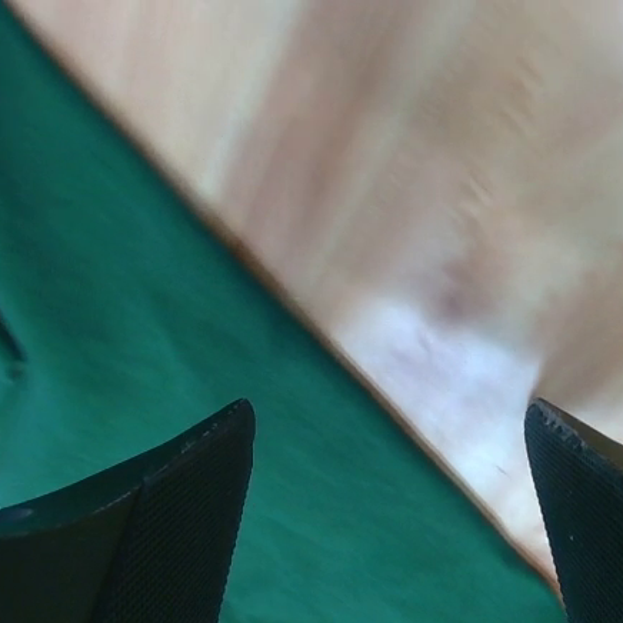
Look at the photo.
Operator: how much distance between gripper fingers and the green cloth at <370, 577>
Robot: Estimated at 91 mm.
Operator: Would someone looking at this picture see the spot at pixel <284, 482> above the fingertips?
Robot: No.
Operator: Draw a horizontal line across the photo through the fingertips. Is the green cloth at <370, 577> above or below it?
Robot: In the photo, the green cloth at <370, 577> is below the fingertips.
